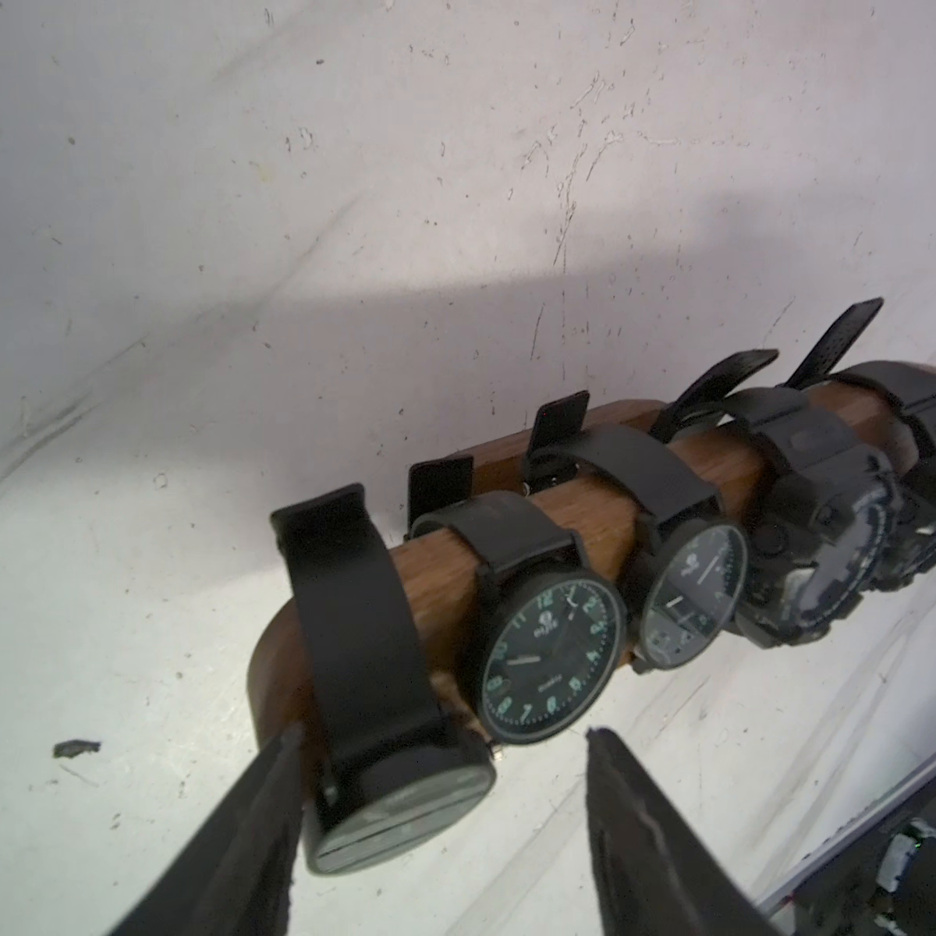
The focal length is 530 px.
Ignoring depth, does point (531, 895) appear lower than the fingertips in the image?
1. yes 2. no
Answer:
1.
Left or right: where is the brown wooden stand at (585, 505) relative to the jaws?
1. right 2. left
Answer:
1.
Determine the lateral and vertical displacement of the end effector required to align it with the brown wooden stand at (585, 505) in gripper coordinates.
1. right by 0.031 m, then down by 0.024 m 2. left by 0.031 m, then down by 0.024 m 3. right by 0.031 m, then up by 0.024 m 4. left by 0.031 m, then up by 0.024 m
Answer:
3.
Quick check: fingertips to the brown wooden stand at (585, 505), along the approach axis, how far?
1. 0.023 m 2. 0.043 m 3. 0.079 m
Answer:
2.
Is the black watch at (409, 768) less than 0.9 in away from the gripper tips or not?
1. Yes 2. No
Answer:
1.
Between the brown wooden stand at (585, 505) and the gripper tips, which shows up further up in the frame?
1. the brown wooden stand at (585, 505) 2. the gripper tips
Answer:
1.
